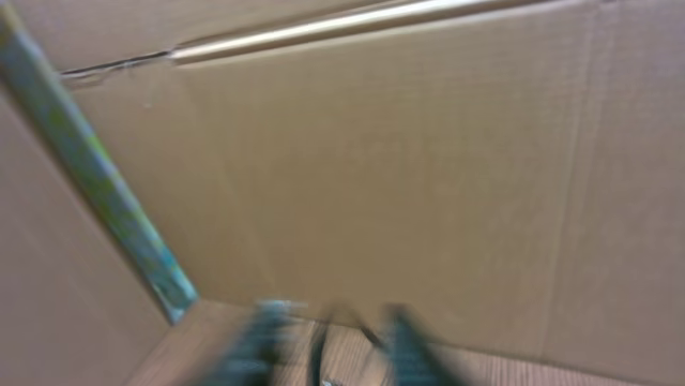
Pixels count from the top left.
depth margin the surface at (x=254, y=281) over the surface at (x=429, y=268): 16.2 cm
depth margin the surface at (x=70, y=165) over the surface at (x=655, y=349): 12.1 cm
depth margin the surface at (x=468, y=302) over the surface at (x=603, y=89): 17.7 cm
